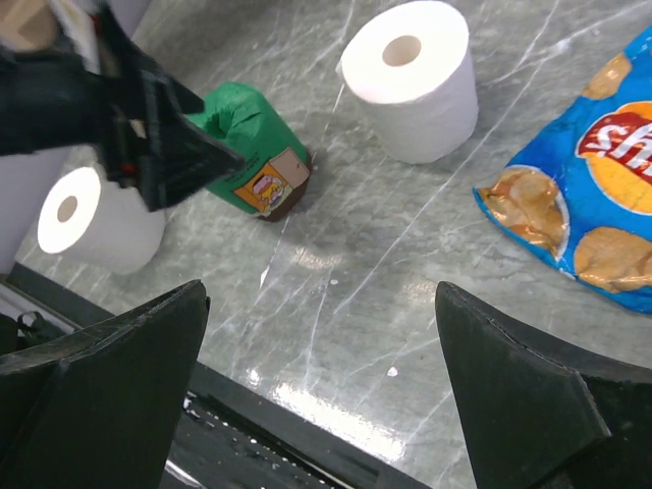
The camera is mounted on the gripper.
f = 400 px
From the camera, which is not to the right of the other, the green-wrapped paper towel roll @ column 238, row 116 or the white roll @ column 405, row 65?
the green-wrapped paper towel roll

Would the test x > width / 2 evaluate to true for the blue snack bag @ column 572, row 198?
yes

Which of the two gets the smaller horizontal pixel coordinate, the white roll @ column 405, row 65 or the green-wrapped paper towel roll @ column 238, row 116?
the green-wrapped paper towel roll

